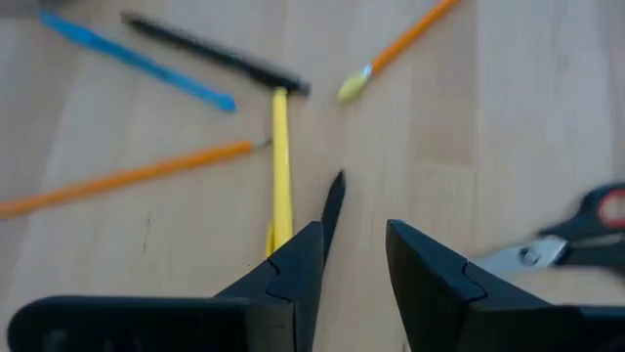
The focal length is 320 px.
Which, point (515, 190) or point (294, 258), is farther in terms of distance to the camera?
point (515, 190)

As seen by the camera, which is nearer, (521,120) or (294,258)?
(294,258)

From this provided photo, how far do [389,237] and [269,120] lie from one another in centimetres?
14.0

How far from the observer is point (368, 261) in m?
0.196

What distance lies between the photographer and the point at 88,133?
20.9 centimetres

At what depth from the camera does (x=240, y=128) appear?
0.213 m

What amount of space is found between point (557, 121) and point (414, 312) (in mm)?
216

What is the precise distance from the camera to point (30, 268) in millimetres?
189

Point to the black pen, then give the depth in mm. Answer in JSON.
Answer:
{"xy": [332, 211], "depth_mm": 200}

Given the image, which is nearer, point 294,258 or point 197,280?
point 294,258

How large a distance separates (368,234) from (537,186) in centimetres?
12.0

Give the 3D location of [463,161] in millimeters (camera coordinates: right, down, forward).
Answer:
(100, -12, 212)

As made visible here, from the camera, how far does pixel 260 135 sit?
212mm

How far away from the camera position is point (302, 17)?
0.234m

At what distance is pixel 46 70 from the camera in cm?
21.9

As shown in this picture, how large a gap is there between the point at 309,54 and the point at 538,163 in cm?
17.6

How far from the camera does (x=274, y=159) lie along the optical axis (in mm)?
207

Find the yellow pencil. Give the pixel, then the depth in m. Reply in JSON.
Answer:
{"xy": [280, 160], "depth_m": 0.207}

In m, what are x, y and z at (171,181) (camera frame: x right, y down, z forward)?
(-0.093, 0.001, 0.203)
